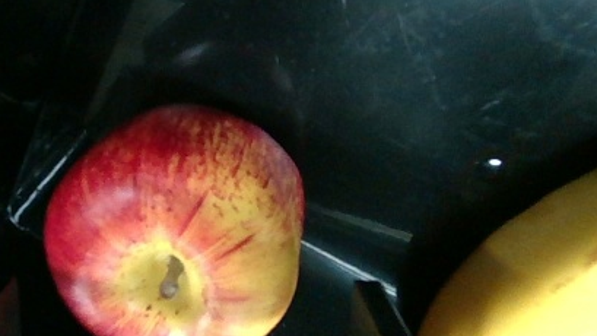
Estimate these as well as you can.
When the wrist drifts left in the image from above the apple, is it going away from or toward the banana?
away from

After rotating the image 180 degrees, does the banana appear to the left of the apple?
yes

